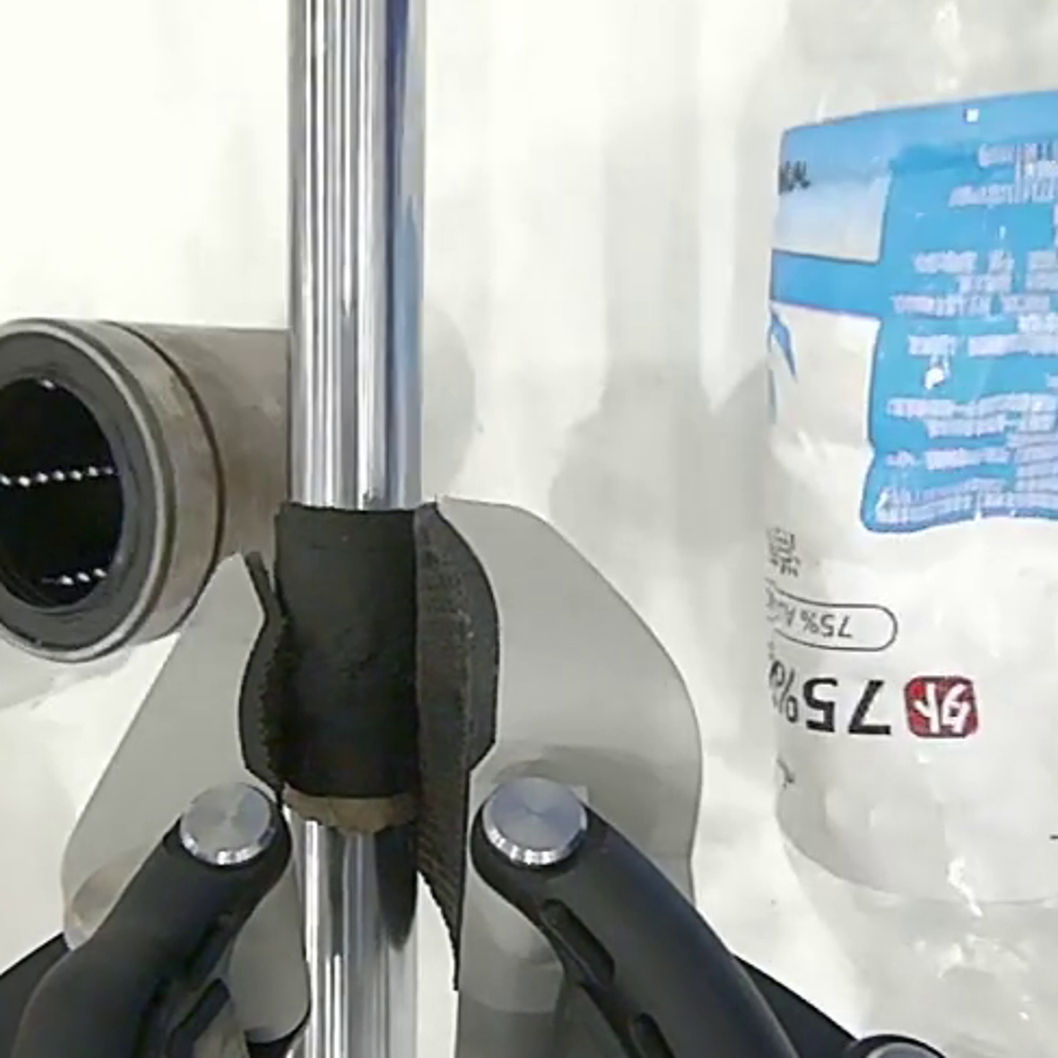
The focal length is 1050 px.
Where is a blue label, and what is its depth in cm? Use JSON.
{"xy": [1006, 240], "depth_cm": 9.9}
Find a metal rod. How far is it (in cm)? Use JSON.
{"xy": [359, 111], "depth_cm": 10.9}
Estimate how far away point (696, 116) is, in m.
0.169
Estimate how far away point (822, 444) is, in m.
0.116
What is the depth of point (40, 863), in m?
0.280
